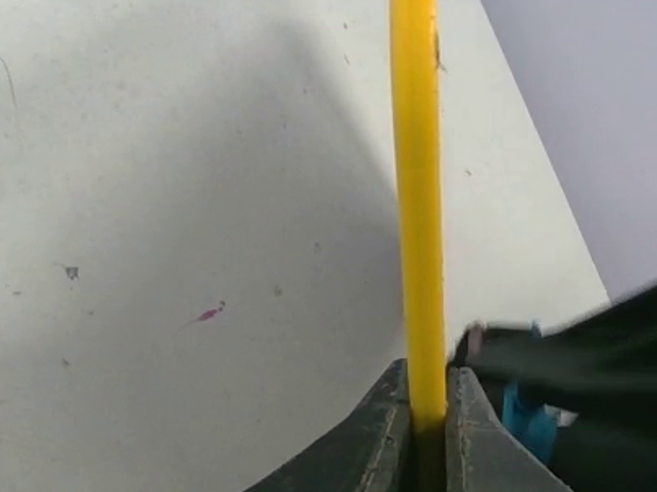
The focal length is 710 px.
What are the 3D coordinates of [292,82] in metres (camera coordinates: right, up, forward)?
(-0.017, 0.087, 0.393)

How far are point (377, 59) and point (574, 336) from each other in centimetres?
33.6

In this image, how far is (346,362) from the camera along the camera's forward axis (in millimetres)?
335

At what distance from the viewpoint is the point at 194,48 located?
342 millimetres

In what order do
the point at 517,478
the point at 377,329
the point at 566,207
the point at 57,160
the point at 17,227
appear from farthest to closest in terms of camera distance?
the point at 566,207 > the point at 377,329 > the point at 57,160 > the point at 17,227 > the point at 517,478

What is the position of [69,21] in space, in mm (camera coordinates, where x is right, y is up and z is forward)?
(-94, 83, 291)

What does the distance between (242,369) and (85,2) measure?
0.15 metres

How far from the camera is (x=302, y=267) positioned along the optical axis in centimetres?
33.7

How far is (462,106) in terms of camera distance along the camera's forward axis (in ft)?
1.88

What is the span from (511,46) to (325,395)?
0.56 m

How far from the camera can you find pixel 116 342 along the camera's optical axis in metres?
0.25

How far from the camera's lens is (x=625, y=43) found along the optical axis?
68.5 cm

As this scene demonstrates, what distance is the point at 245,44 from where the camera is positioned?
0.37 m

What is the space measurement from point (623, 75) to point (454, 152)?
28.6 centimetres

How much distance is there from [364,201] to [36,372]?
21.7 centimetres

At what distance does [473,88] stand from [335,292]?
1.075ft

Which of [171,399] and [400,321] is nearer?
[171,399]

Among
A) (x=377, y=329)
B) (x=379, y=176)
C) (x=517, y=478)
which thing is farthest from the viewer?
(x=379, y=176)

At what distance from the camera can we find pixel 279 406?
0.29 meters

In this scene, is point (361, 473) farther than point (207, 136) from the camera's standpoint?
No

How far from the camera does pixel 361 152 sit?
0.42 metres

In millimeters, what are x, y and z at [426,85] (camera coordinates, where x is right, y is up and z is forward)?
(13, 20, 90)

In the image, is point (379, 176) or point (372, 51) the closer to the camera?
point (379, 176)
